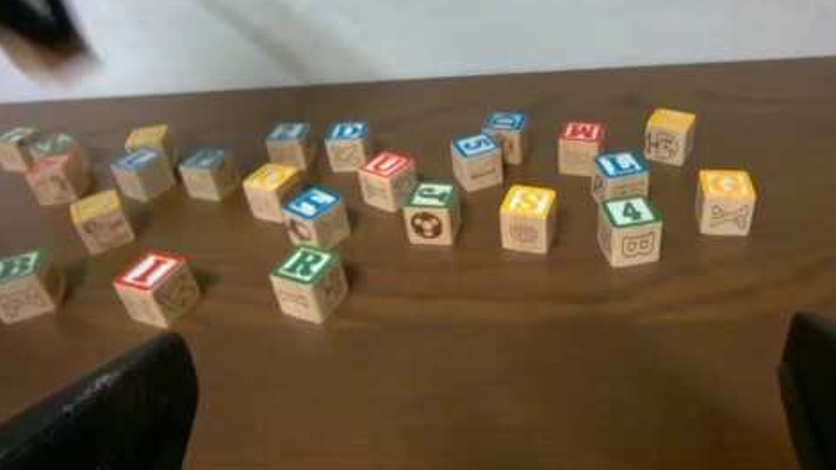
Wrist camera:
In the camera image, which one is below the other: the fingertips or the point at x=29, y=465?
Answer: In the camera image, the point at x=29, y=465 is below the fingertips.
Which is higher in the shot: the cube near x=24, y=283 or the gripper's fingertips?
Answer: The cube near x=24, y=283 is higher in the shot.
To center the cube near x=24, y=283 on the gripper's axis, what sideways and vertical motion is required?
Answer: Move 10.7 in left and 5.4 in down.
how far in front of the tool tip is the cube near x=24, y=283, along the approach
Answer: Still 8.3 in.
